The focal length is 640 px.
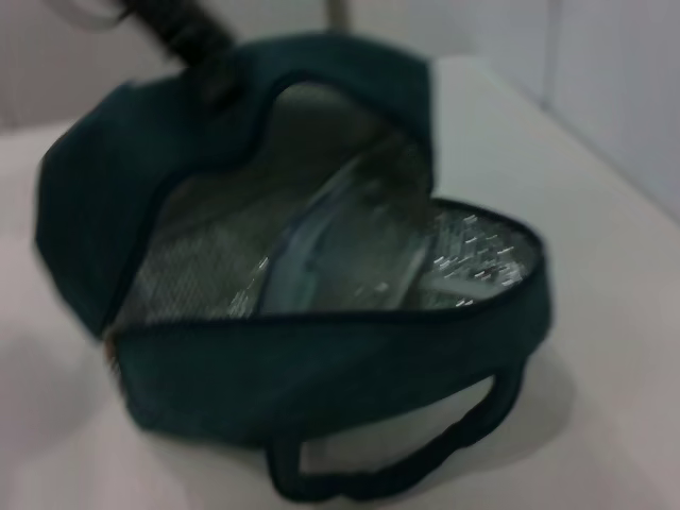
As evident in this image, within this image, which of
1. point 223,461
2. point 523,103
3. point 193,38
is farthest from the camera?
point 523,103

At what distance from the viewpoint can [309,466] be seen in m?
0.386

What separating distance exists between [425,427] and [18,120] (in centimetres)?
99.0

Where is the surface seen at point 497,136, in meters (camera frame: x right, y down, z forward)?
(0.158, -0.126, 0.677)

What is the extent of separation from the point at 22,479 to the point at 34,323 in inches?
5.90

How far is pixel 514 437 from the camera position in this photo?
39.4 centimetres

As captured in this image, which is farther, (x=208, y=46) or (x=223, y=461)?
(x=223, y=461)

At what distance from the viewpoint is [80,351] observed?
1.546 ft

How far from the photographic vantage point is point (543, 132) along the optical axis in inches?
26.56

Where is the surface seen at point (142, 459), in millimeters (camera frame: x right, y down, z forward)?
(-121, 120, 385)

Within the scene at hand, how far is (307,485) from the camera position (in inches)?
13.86

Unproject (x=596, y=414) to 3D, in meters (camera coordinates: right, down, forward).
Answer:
(0.157, 0.099, 0.408)

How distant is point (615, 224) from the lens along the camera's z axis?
554 mm

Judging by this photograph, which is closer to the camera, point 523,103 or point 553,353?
point 553,353

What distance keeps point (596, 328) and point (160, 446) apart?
307 millimetres

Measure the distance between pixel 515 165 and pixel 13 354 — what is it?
467 millimetres

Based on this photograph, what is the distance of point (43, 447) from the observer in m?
0.395

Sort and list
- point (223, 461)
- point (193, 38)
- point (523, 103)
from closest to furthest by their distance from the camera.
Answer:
point (193, 38) → point (223, 461) → point (523, 103)

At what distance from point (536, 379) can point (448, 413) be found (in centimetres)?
6.5

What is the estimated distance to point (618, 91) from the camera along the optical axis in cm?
57.2

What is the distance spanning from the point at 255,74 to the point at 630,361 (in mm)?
316

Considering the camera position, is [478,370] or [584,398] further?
[584,398]

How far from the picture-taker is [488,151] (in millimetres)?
656
